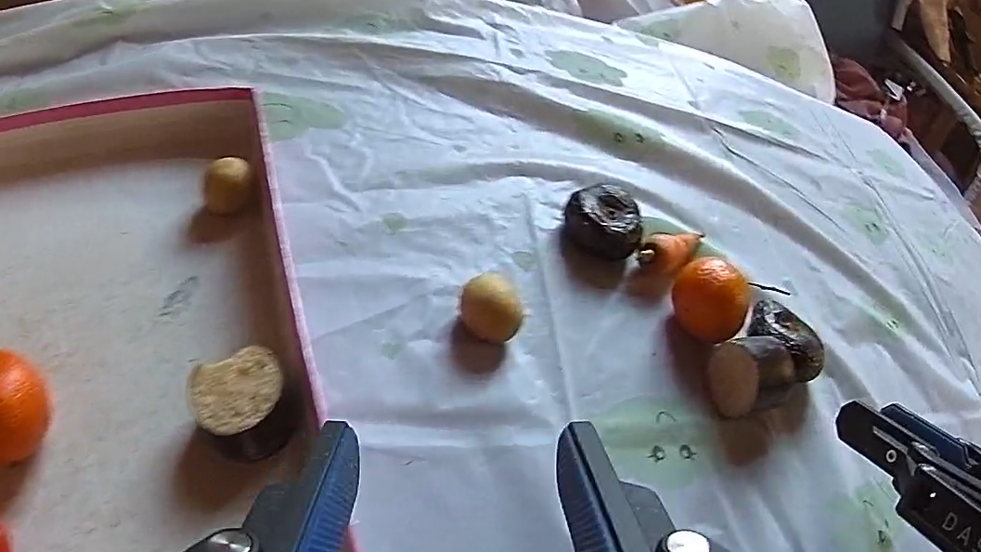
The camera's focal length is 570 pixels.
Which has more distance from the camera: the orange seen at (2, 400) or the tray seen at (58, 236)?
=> the tray
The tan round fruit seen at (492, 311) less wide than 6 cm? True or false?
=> true
